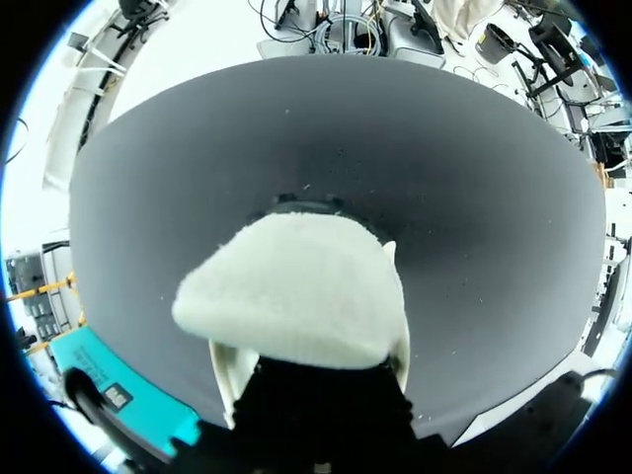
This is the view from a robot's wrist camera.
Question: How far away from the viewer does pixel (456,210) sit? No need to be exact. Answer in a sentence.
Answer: The distance from the camera to pixel (456,210) is 13 cm.

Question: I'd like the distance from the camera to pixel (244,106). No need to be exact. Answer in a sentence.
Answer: Looking through the camera, pixel (244,106) is about 14 cm away.

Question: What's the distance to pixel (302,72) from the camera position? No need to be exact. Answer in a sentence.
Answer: From the viewpoint of this photo, pixel (302,72) is 13 cm away.

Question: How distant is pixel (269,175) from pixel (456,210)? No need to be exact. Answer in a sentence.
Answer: Pixel (269,175) lies at a distance from pixel (456,210) of about 14 cm.

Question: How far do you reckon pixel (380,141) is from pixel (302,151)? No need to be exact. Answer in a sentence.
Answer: The distance of pixel (380,141) from pixel (302,151) is about 5 cm.

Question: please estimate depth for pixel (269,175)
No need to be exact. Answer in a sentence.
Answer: Pixel (269,175) appears at a camera distance of 14 cm.

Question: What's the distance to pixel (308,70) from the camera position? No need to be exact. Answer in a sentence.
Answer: From the look of it, pixel (308,70) is 13 cm from the camera.

